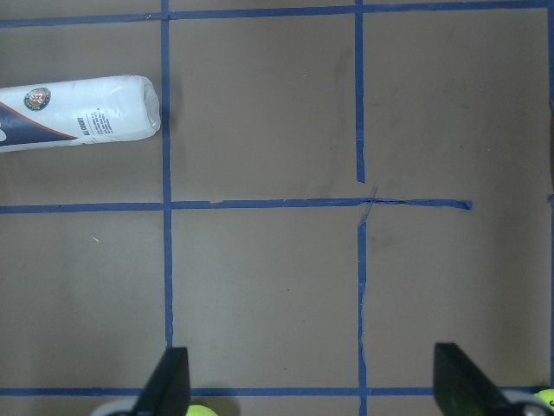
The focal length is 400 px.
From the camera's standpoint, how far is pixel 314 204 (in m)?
0.504

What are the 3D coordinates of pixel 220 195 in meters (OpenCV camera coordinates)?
(-0.073, -0.018, 0.507)

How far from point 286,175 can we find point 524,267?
317 mm

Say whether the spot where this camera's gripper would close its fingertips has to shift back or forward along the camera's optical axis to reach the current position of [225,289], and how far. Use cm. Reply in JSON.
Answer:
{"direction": "forward", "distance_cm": 35.0}

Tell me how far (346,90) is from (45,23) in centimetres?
39.2

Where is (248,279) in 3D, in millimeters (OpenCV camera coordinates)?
(-37, 89, 509)

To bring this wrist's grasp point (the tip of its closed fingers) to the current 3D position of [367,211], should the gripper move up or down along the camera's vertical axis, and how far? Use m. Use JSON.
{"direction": "up", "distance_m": 0.055}

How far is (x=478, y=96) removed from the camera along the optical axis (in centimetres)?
49.4

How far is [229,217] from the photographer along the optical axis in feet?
1.666

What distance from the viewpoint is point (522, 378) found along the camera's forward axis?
19.74 inches

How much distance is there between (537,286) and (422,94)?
0.278m

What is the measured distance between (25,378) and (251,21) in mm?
544

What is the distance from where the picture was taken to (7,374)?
1.716 feet

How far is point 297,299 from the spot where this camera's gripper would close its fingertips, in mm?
352

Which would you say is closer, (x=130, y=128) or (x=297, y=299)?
(x=130, y=128)

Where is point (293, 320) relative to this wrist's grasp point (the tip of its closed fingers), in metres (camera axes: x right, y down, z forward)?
(0.007, 0.082, 0.348)

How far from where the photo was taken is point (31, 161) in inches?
20.24

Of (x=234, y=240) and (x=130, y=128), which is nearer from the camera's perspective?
(x=130, y=128)

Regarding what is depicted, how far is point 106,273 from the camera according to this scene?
514 millimetres

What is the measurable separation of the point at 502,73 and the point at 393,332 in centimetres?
34.8

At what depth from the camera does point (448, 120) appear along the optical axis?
1.627 ft

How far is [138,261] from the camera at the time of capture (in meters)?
0.513

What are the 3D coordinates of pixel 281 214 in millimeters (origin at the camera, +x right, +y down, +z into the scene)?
(5, 6, 506)

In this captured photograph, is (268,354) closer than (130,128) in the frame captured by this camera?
No

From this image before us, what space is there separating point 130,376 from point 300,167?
34.6 cm
